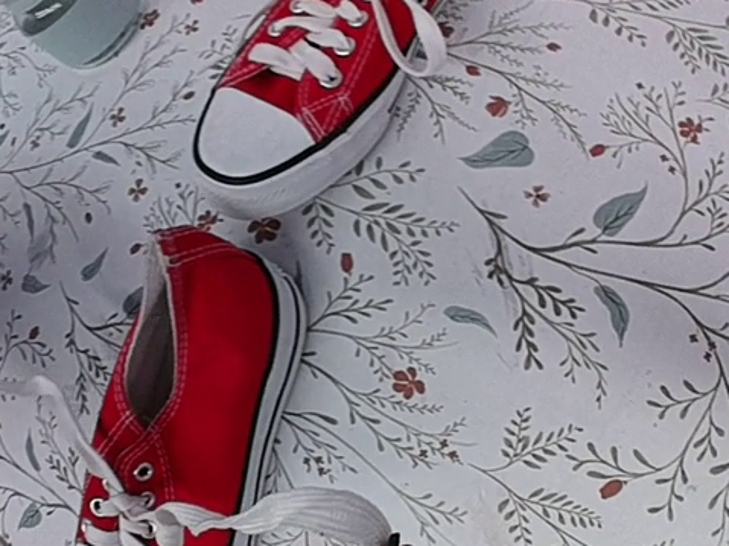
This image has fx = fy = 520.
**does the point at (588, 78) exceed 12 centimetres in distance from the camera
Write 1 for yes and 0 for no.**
1

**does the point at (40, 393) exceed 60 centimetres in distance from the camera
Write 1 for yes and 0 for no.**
0

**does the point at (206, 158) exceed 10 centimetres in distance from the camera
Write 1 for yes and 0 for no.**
1

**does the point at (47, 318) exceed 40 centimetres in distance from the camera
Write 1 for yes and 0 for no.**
0

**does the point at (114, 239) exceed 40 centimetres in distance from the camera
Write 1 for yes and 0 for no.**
0

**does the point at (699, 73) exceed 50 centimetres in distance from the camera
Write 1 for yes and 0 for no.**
0

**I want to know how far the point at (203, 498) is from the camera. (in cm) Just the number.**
21

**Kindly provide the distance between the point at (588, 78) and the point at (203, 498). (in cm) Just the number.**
27

